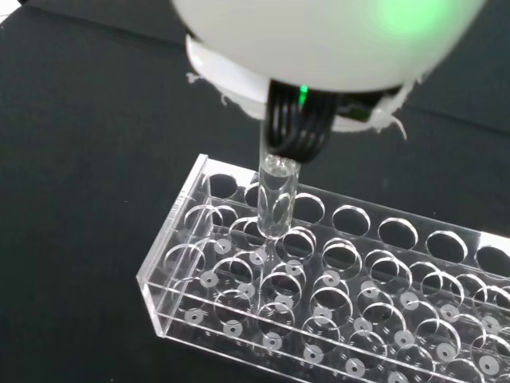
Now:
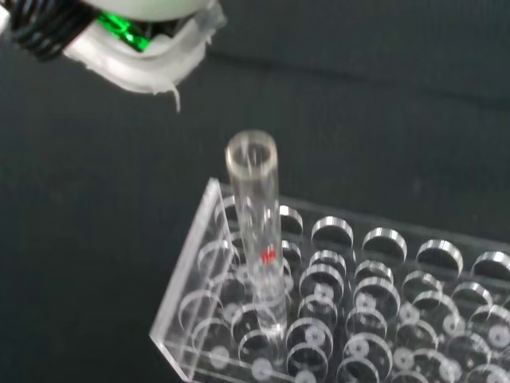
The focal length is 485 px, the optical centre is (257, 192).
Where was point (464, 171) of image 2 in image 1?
[427, 175]
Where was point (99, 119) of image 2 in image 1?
[96, 102]
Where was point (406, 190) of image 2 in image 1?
[374, 187]
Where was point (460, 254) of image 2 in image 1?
[416, 232]
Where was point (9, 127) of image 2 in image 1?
[9, 102]
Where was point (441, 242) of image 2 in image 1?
[401, 220]
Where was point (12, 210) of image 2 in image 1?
[6, 176]
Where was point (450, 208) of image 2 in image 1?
[412, 205]
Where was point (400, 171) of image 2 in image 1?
[370, 171]
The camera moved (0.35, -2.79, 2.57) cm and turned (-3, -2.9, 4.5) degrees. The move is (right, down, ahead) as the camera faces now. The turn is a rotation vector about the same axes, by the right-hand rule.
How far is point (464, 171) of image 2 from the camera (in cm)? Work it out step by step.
In image 1: (427, 175)
Lens distortion: small
Without the rotation = (427, 175) rotated by (3, 2.9, -4.5) degrees = (453, 134)
Shift in y = 134 - 171 = -37 px
Pixels from centre = 134 - 192 = -58 px
Depth = (focal length × move down - pixels from centre × move ahead) / shift = (485 × (-2.79) - (-58) × 2.57) / (-37) = (-1353.15 - (-149.06)) / (-37) = -1204.09 / (-37) = 32.5 cm
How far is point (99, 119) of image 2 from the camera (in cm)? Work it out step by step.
In image 1: (96, 102)
Lens distortion: small
Without the rotation = (96, 102) rotated by (3, 2.9, -4.5) degrees = (114, 89)
Shift in y = 89 - 119 = -30 px
Pixels from centre = 89 - 192 = -103 px
Depth = (focal length × move down - pixels from centre × move ahead) / shift = (485 × (-2.79) - (-103) × 2.57) / (-30) = (-1353.15 - (-264.71)) / (-30) = -1088.44 / (-30) = 36.3 cm
